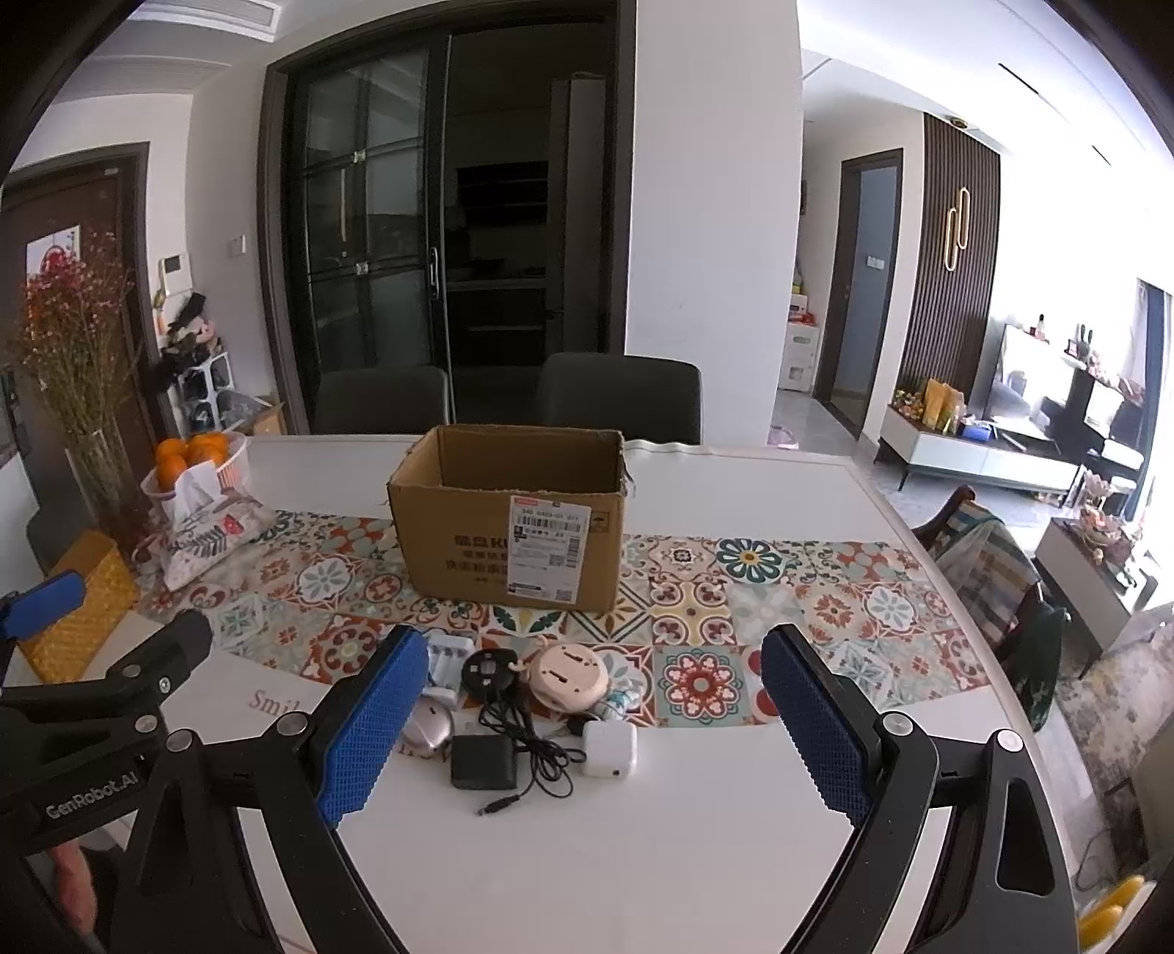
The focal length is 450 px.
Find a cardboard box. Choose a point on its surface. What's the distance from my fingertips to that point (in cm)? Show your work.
Where the fingertips would meet: pixel (597, 630), depth ≈ 12.9 cm
Cardboard box: pixel (503, 514), depth ≈ 41.6 cm
Forward = object depth − fingertip depth = 41.6 − 12.9 = 28.7 cm
Right of the fingertips ≈ -8.5 cm
Down from the fingertips ≈ -2.8 cm
Total distance = √(forward² + right² + down²) = √(28.7² + (-8.5)² + (-2.8)²) = 30.1 cm
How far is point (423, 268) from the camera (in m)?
1.531
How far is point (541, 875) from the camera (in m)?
0.251
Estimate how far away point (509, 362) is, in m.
3.490
